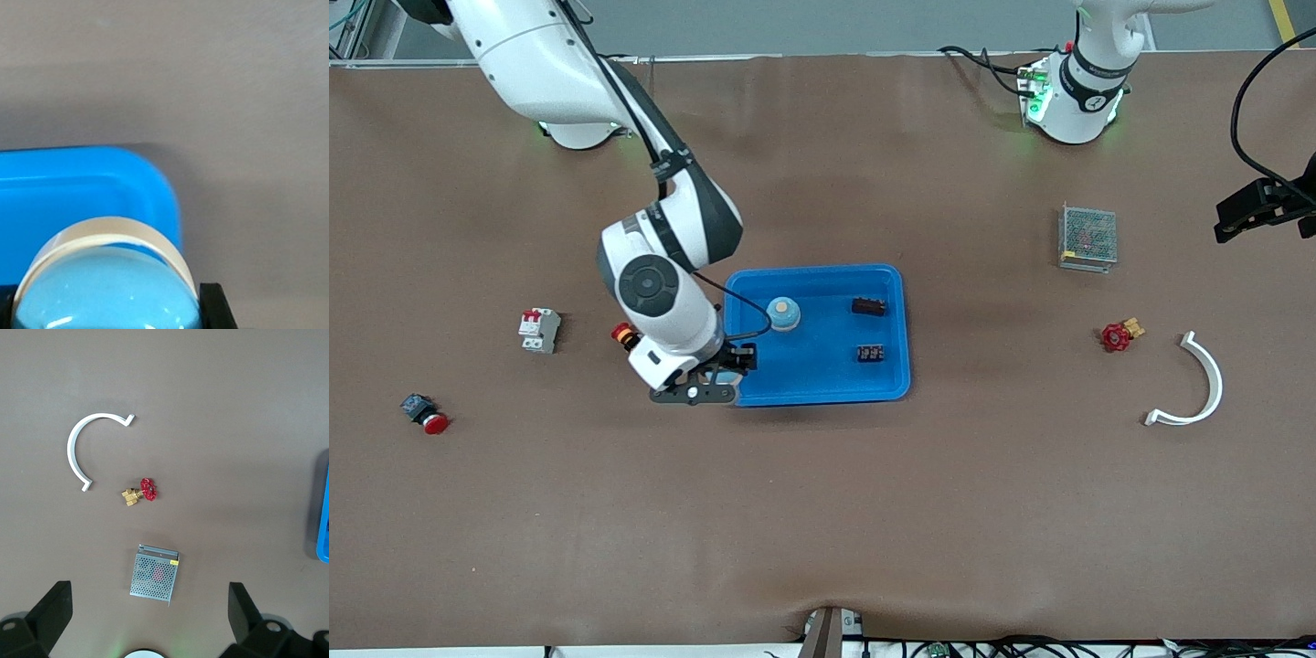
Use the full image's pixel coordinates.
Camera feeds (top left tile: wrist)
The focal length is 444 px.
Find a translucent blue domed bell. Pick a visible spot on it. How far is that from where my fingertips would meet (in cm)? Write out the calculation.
Where the fingertips would meet: pixel (108, 302), depth ≈ 16.4 cm
Translucent blue domed bell: pixel (107, 322), depth ≈ 11.5 cm
Forward = object depth − fingertip depth = 11.5 − 16.4 = -4.9 cm
Right of the fingertips ≈ 0.3 cm
Down from the fingertips ≈ -1.2 cm
Total distance = √(forward² + right² + down²) = √((-4.9)² + 0.3² + (-1.2)²) = 5.1 cm
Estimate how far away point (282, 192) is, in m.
0.238
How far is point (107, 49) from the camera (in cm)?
23.4
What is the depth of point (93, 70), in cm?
23.5
